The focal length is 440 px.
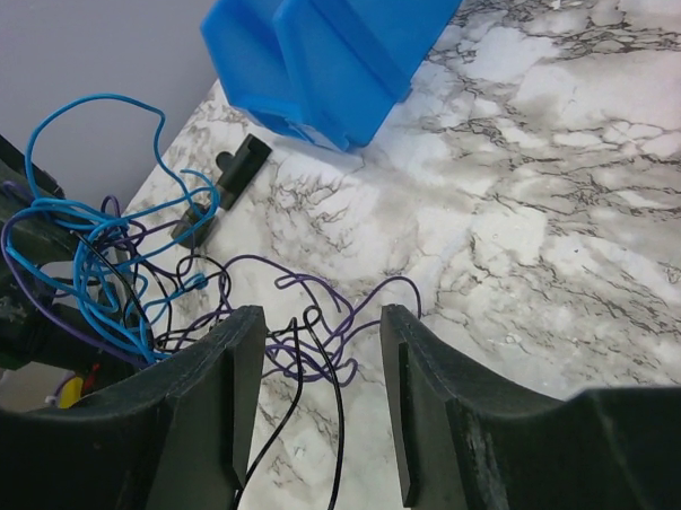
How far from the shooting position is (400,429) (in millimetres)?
117

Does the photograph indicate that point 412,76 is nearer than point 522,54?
No

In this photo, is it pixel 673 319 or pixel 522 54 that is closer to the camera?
pixel 673 319

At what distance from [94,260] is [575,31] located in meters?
0.281

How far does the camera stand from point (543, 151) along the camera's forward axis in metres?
0.236

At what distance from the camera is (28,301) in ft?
1.331

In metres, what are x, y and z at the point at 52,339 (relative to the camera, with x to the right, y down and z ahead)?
(-0.281, 0.082, 0.428)

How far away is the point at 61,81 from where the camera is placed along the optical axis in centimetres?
59.5

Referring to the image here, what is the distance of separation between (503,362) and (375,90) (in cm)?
20.9

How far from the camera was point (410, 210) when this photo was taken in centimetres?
28.1

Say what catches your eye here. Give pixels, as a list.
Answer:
- cables [315, 339]

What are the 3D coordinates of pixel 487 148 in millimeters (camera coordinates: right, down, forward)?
(87, -63, 262)

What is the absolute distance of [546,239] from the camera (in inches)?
8.45

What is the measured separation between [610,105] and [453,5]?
16.7 centimetres

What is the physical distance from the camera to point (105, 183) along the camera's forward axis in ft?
2.224

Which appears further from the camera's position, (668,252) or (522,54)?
(522,54)

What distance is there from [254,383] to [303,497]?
0.484 ft

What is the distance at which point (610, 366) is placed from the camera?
0.175 metres
